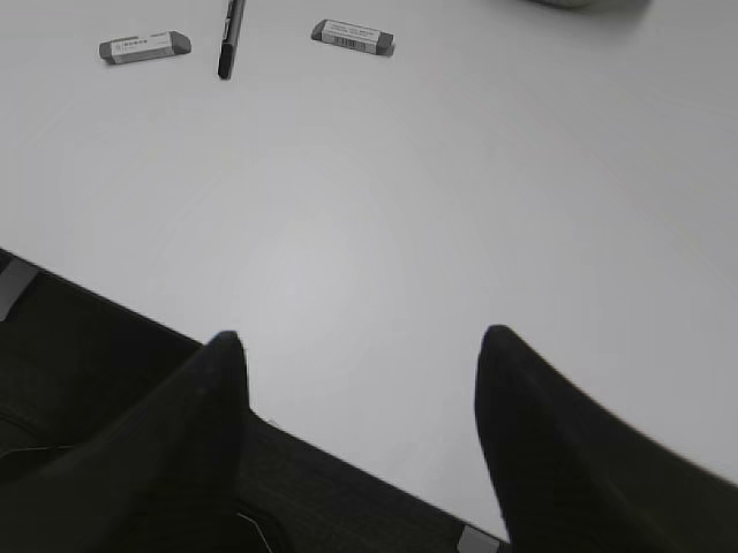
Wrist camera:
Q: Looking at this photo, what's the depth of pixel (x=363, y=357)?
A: I'd say 337 mm.
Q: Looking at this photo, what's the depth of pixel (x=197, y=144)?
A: I'd say 402 mm.
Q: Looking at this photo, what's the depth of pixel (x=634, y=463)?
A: I'd say 72 mm.
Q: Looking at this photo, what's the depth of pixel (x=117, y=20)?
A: I'd say 453 mm.
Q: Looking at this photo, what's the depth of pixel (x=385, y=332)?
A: I'd say 344 mm.
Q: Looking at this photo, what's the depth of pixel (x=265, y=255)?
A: I'd say 365 mm.
